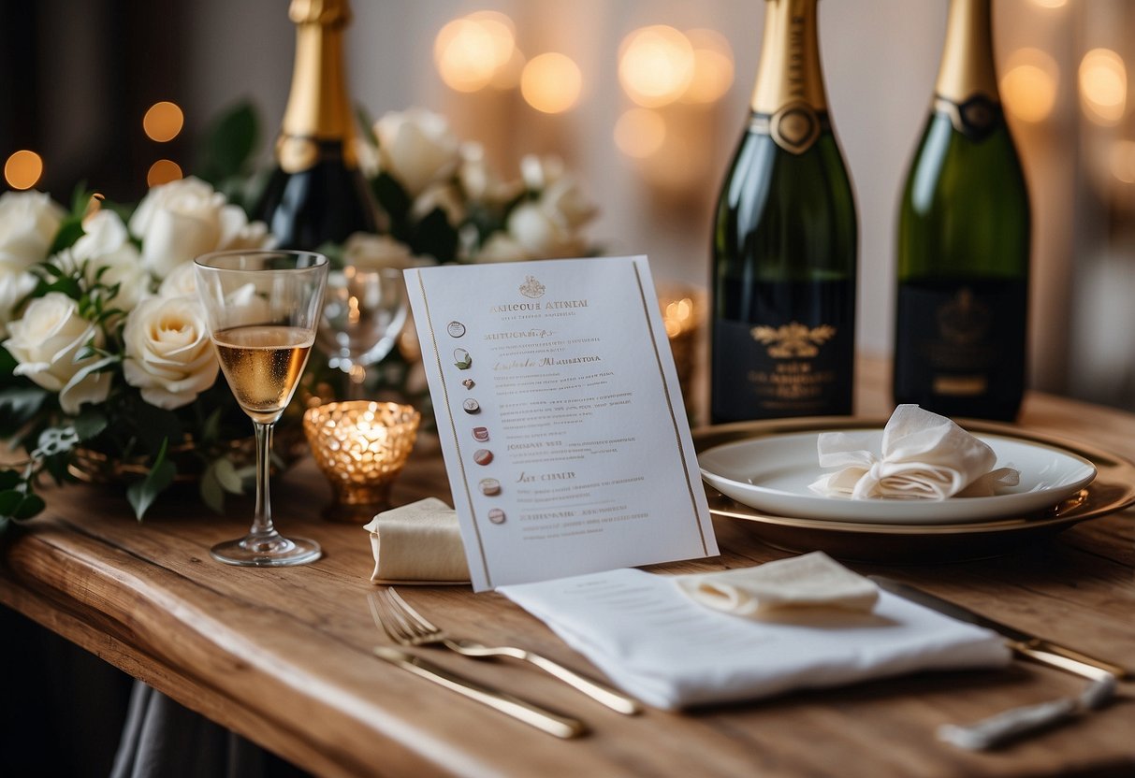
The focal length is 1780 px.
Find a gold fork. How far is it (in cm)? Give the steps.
Position in the image: (433, 635)
Endpoints: (371, 608), (640, 708)
Span in pixels = sqrt((640 - 371)^2 + (708 - 608)^2) = 287 px
True span: about 13.2 cm
Depth = focal length * true span / span in pixels = 1780 * 13.2 / 287 = 81.9 cm
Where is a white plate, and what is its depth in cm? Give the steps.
Position in the image: (800, 467)
Endpoints: (702, 476), (1086, 483)
Span in pixels = sqrt((1086 - 702)^2 + (483 - 476)^2) = 384 px
True span: about 20.7 cm
Depth = focal length * true span / span in pixels = 1780 * 20.7 / 384 = 96.0 cm
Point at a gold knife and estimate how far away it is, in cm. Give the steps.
Position in the image: (1011, 634)
Endpoints: (870, 577), (1129, 677)
Span in pixels = sqrt((1129 - 870)^2 + (677 - 577)^2) = 278 px
True span: about 12.4 cm
Depth = focal length * true span / span in pixels = 1780 * 12.4 / 278 = 79.4 cm
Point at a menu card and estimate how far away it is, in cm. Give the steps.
Position in the image: (560, 417)
Endpoints: (496, 266), (621, 565)
Span in pixels = sqrt((621 - 496)^2 + (565 - 266)^2) = 324 px
True span: about 16.7 cm
Depth = focal length * true span / span in pixels = 1780 * 16.7 / 324 = 91.7 cm
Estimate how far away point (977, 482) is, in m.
0.91
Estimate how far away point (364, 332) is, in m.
1.11
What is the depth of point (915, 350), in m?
1.23
